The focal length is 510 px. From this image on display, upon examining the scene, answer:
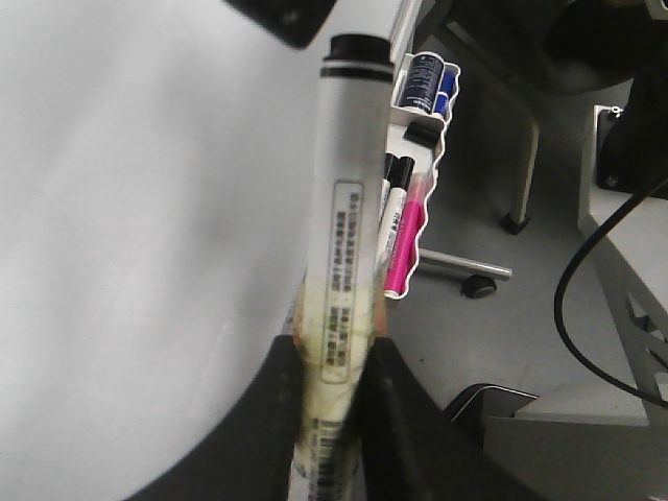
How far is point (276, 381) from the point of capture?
90 millimetres

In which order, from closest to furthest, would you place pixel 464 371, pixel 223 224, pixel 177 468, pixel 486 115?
pixel 177 468, pixel 223 224, pixel 464 371, pixel 486 115

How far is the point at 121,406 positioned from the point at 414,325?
0.93 metres

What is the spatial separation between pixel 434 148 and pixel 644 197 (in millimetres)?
210

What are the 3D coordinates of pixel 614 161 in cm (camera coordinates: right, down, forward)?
(21.7, -5.3, 40.3)

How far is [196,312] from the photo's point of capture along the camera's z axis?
233 millimetres

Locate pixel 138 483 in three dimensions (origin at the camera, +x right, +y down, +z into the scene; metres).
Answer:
(-0.076, 0.098, 0.201)

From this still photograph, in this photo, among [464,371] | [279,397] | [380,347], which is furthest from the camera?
[464,371]

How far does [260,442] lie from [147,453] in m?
0.16

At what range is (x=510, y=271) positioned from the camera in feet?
3.75

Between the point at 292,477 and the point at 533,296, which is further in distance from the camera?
the point at 533,296

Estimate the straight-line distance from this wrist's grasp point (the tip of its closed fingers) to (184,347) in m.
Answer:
0.13

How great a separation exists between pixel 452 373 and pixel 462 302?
0.15 metres

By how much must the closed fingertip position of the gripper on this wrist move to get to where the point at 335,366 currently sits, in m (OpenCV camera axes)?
(0.001, -0.005, -0.011)

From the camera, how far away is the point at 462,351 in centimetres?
107.4

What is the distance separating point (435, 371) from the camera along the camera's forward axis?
41.54 inches

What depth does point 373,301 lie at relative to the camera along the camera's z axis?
10.9 centimetres

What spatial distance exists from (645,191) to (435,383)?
79.9 centimetres

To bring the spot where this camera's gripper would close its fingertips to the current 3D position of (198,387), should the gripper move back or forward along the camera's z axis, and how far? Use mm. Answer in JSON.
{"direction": "forward", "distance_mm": 104}

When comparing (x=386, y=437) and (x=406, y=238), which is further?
(x=406, y=238)

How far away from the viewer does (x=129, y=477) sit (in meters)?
0.20

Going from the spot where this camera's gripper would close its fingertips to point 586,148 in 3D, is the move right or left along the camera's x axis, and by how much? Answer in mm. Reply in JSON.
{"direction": "right", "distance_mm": 212}

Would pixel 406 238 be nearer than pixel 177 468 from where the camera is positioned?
No

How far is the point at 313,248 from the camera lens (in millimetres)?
104

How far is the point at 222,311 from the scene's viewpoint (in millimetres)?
236

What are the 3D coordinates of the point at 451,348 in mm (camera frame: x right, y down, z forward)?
(244, 247, 1077)

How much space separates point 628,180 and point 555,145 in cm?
96.7
